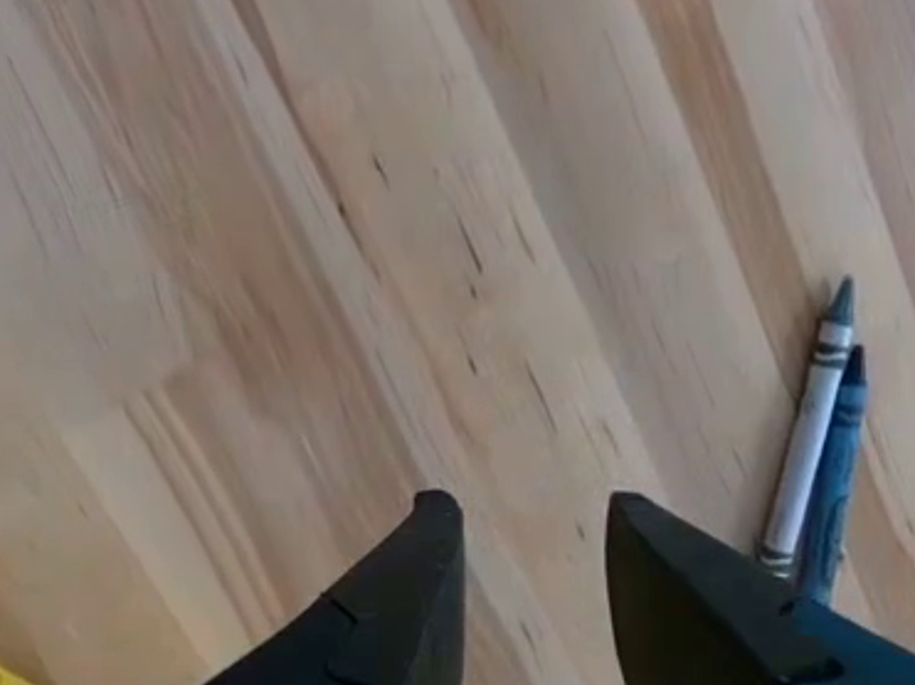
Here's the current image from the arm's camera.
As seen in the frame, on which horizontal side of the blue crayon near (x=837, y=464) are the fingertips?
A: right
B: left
B
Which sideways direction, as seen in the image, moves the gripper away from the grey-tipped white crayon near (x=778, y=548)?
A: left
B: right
A
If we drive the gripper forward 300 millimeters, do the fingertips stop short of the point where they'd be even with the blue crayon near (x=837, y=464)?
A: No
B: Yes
A
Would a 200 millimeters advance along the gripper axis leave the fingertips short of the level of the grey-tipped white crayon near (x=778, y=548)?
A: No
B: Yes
A
